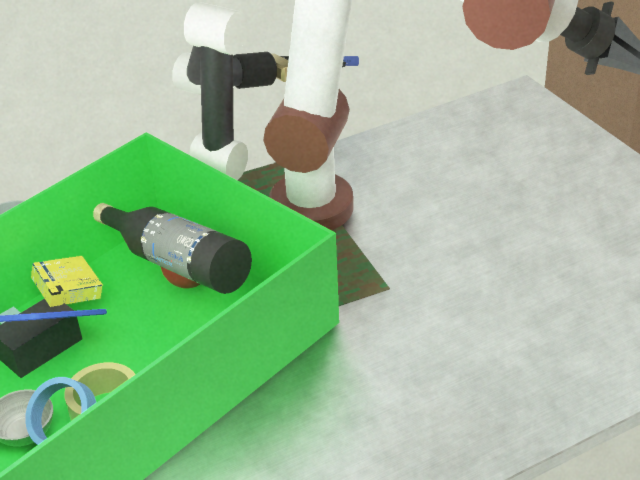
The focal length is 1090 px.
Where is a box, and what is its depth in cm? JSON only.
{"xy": [66, 281], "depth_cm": 158.5}
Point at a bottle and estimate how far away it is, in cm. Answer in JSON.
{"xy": [181, 246], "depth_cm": 148.8}
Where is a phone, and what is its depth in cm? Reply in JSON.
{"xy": [52, 315], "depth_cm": 141.8}
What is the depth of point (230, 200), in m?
1.639
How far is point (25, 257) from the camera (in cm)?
163.0
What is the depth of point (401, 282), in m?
1.679
